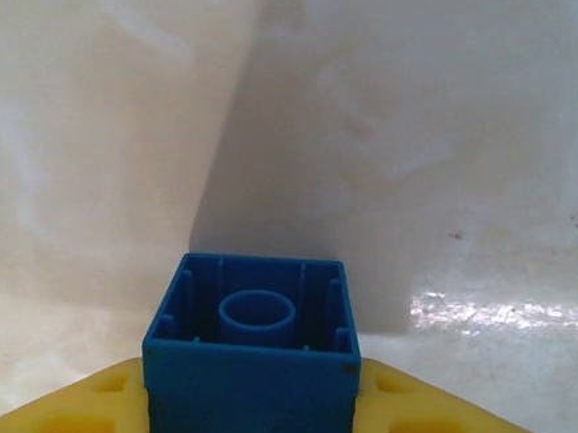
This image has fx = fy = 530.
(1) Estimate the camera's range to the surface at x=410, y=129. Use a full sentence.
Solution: The surface at x=410, y=129 lies at roughly 95 mm from the camera.
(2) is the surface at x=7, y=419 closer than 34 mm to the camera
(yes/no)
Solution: No.
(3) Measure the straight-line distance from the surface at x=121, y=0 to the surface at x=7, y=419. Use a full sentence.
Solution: The distance from the surface at x=121, y=0 to the surface at x=7, y=419 is 69 mm.
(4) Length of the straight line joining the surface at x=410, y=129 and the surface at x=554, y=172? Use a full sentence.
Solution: The Euclidean distance from the surface at x=410, y=129 to the surface at x=554, y=172 measures 27 mm.
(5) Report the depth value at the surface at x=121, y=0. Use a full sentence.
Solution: Looking through the camera, the surface at x=121, y=0 is about 88 mm away.
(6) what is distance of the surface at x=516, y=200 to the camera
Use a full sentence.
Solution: The camera is separated from the surface at x=516, y=200 by 99 mm.
